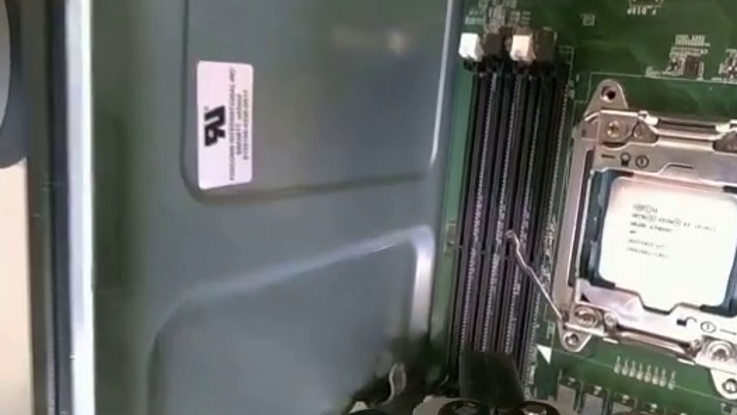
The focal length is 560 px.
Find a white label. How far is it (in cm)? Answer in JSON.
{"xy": [223, 82], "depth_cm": 13.2}
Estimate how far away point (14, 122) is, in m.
0.244
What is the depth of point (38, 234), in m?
0.100
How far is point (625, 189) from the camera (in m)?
0.191
